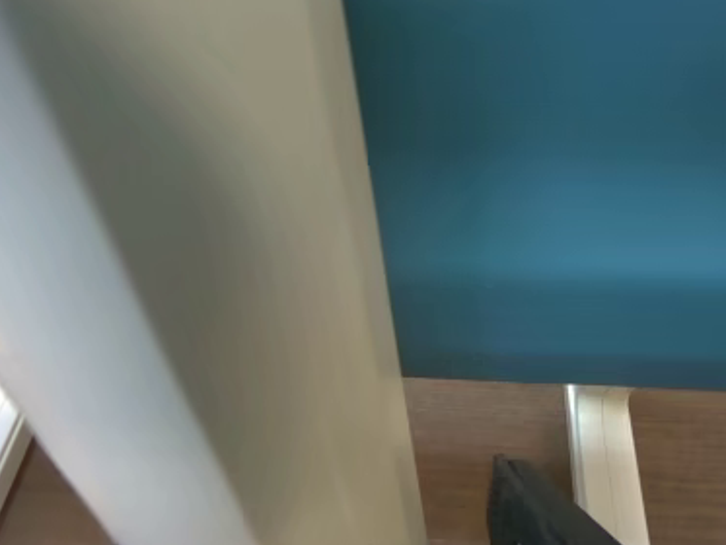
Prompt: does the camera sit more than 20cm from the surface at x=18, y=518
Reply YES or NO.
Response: YES

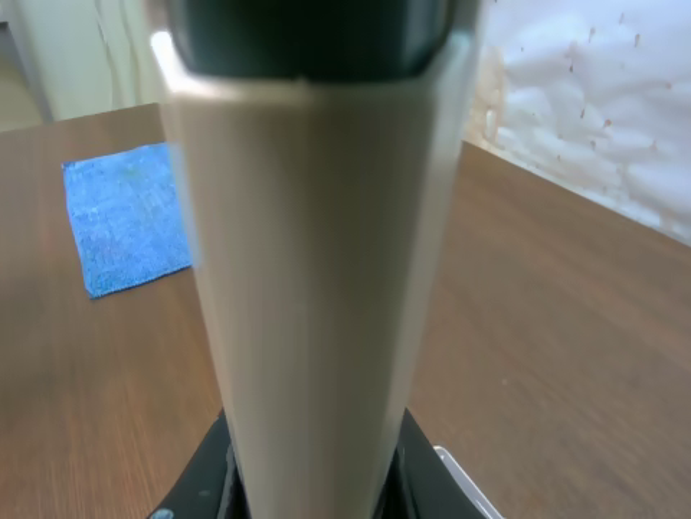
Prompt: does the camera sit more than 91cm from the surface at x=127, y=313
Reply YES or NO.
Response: NO

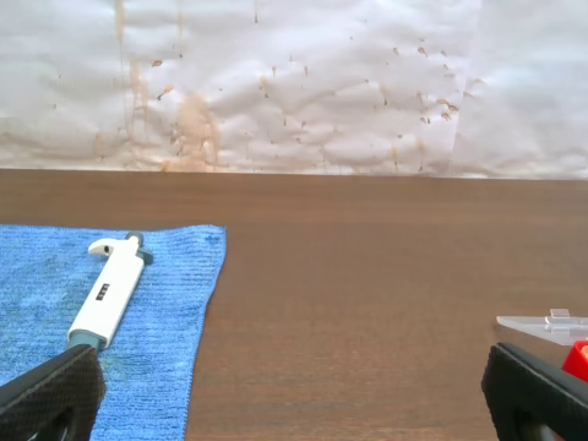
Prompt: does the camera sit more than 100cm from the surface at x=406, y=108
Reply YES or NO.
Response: NO

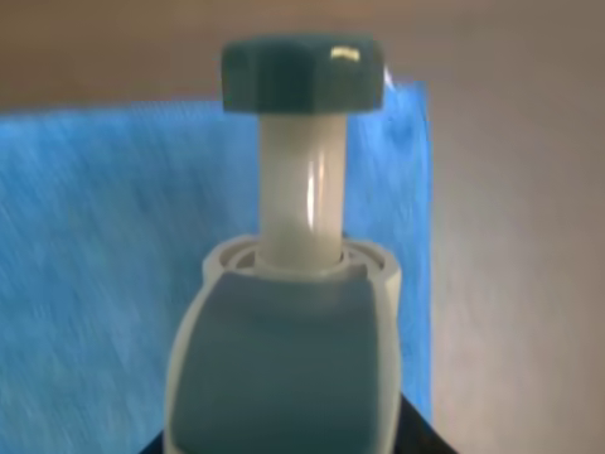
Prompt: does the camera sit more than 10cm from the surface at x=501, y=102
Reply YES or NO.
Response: YES

